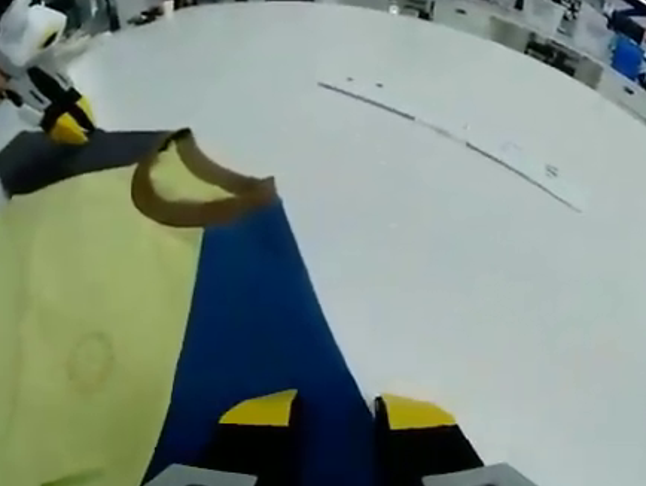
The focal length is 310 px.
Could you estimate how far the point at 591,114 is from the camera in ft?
1.146

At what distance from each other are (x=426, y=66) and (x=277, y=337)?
417mm

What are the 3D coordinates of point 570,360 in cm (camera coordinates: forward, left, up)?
(11.9, -13.0, -6.0)

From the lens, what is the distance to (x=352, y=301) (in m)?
0.149

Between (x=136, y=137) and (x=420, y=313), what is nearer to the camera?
(x=420, y=313)

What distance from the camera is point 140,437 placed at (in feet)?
0.328

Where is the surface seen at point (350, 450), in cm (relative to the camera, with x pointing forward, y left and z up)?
(10.2, -1.0, -8.0)

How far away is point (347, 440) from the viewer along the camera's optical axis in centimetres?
10.5

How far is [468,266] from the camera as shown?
161 mm

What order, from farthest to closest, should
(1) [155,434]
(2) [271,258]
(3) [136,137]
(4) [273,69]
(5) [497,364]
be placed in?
1. (4) [273,69]
2. (3) [136,137]
3. (2) [271,258]
4. (5) [497,364]
5. (1) [155,434]

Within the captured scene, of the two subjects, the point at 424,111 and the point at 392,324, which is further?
the point at 424,111

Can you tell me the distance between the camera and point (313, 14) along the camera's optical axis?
66.4 centimetres

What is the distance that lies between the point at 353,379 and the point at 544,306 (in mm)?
114

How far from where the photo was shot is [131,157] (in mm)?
238

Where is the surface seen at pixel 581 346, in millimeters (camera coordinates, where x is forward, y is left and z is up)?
(123, -141, -55)

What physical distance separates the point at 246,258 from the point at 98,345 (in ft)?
0.312

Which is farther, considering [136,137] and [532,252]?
[136,137]

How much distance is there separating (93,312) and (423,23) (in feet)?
2.844

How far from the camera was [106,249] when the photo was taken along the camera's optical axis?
0.171m

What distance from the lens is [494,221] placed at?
0.183 meters

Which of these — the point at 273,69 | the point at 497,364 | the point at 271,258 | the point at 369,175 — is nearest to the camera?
the point at 497,364

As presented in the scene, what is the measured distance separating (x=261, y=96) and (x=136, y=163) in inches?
5.79
